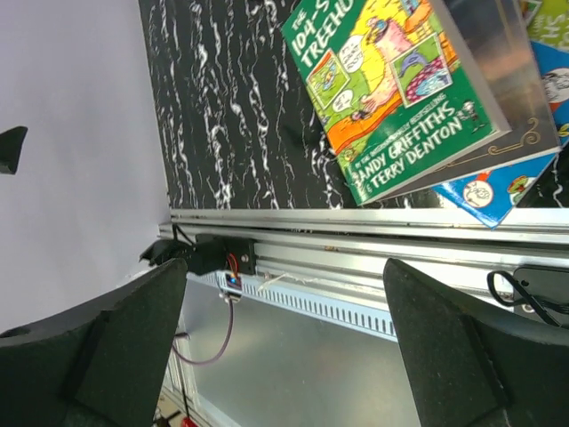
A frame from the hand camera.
Question: Which way, right or left, is the wrong direction to pan the camera to centre the green book @ (404, 101)?
Answer: Left.

Question: Which direction, right or left, do you sweep the bright blue book @ (489, 195) to get it closer to the gripper, as the camera sees it?
Answer: Left.

